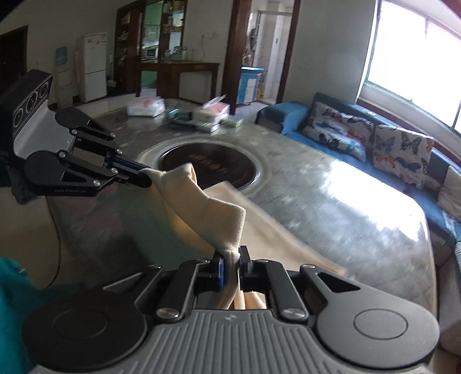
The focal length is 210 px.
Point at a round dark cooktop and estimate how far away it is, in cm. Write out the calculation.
Pixel: (216, 164)
Edges: (160, 165), (254, 165)
Apparent size = 254 − 160 = 94 px
True size ≈ 22.9 cm
Depth = focal length × true size ÷ apparent size = 210 × 22.9 ÷ 94 = 51.2 cm
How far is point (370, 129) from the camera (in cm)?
157.7
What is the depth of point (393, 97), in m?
1.80
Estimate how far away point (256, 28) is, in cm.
306.1
